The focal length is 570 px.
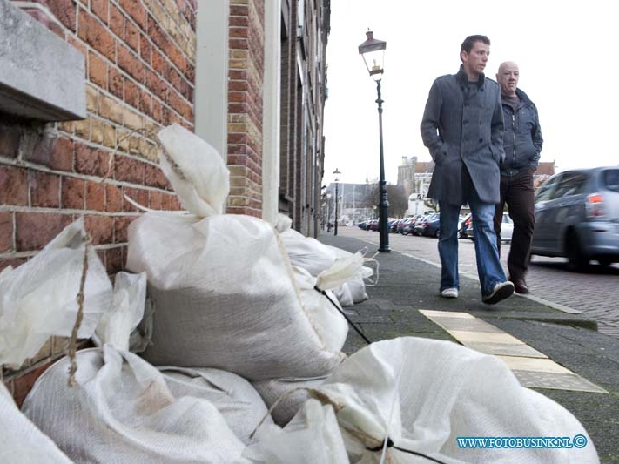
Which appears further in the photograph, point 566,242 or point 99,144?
point 566,242

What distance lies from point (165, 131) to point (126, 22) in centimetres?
56

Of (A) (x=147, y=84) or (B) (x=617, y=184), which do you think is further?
(B) (x=617, y=184)

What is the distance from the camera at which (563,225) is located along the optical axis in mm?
8026

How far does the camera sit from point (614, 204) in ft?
24.2

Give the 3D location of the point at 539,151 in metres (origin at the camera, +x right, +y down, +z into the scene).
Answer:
(1.96, -0.68, 4.82)

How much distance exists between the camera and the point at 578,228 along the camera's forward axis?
7690mm

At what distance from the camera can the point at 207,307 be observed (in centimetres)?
130

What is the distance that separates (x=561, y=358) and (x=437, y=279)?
3491 millimetres

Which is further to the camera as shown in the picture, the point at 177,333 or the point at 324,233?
the point at 324,233

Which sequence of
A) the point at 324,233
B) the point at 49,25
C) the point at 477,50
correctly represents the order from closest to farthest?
the point at 49,25
the point at 477,50
the point at 324,233

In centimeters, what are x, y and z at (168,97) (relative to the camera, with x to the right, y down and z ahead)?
(-54, -52, 219)

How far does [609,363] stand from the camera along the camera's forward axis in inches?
103

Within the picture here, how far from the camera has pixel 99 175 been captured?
1.57 m

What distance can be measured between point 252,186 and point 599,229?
548 cm

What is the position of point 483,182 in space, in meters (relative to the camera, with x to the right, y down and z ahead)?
(1.25, -0.36, 4.06)

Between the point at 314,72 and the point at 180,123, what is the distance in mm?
13112

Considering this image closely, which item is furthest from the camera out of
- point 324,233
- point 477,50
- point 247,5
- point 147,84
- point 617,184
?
point 324,233

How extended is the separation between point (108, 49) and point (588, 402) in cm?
191

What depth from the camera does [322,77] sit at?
73.3 ft

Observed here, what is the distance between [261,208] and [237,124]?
87 centimetres

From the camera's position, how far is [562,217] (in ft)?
26.5

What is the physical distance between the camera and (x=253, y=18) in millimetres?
3633
